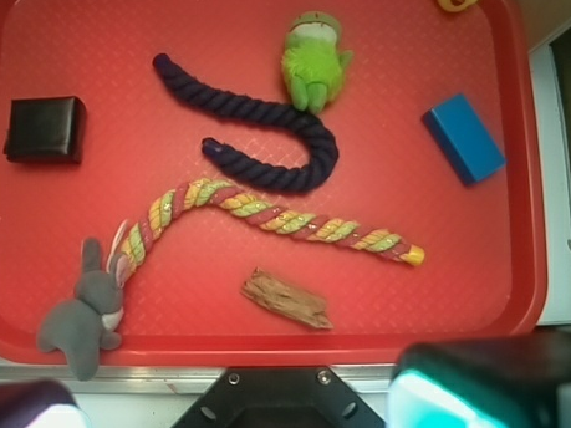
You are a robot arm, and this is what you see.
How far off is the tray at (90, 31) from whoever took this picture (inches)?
11.3 inches
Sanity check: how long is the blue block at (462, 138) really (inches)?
2.4 inches
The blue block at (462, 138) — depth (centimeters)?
28.0 centimeters
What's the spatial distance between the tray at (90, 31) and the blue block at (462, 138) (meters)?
0.276 meters
